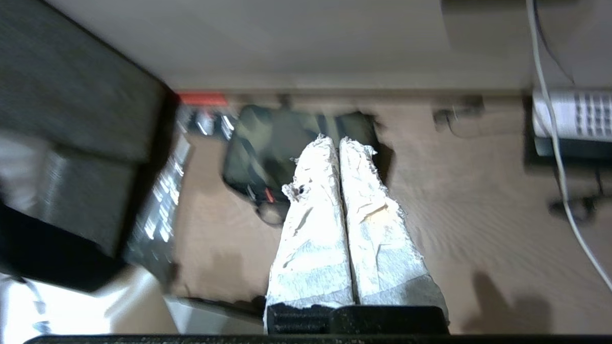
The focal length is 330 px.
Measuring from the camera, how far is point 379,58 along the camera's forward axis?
663 mm

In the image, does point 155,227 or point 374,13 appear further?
point 155,227

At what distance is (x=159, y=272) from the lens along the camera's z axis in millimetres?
913

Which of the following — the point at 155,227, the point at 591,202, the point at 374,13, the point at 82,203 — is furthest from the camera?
the point at 155,227

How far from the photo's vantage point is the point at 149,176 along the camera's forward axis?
96.6cm

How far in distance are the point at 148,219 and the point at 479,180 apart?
86.3 cm

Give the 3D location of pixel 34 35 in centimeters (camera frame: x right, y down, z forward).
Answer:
(-52.5, -26.5, 63.0)

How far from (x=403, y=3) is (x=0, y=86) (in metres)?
0.716

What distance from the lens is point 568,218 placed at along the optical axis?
63.4 cm

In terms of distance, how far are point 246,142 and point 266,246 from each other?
28.8cm

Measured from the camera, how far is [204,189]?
3.121 ft

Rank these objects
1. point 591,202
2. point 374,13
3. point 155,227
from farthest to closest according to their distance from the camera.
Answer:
1. point 155,227
2. point 591,202
3. point 374,13

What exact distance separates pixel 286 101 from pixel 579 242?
739 mm

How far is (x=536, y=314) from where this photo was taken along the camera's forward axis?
0.626 meters

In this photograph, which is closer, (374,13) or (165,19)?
(374,13)

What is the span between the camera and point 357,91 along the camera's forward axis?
0.812 metres

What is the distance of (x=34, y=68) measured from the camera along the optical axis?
24.97 inches

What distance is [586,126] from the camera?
62.8cm

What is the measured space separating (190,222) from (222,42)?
51.3cm

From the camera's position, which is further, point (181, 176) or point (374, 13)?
point (181, 176)

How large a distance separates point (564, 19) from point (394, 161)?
1.342 ft

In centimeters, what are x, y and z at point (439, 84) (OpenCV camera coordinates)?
(29.6, -19.3, 71.8)

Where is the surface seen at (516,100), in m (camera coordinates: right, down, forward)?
(0.460, -0.157, 0.706)
